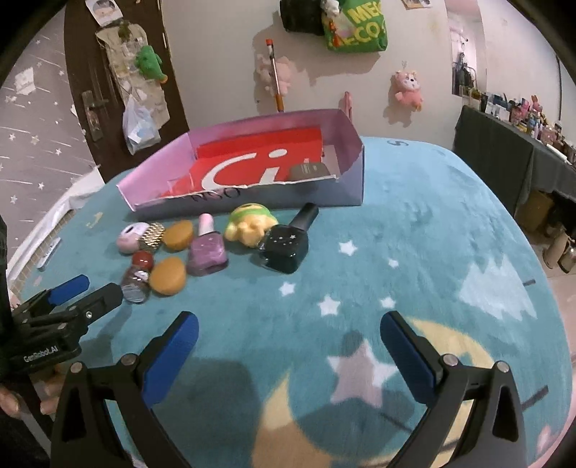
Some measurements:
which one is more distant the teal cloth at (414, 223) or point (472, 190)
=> point (472, 190)
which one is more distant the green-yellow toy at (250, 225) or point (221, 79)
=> point (221, 79)
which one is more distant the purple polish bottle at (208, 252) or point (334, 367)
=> the purple polish bottle at (208, 252)
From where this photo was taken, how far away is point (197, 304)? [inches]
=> 6.5 inches
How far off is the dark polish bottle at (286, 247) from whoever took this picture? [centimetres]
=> 16.9 centimetres
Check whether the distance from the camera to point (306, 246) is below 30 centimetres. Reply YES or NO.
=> YES
